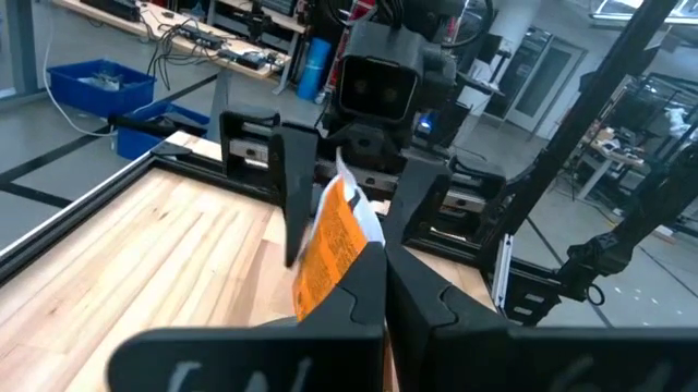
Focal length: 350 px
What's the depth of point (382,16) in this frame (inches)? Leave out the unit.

9.6

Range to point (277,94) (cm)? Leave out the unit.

426.7

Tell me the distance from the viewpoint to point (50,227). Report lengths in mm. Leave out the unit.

466

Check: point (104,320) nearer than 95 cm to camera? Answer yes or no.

Yes

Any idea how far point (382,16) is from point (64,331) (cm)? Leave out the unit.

45.1

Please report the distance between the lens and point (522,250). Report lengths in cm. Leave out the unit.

301.0

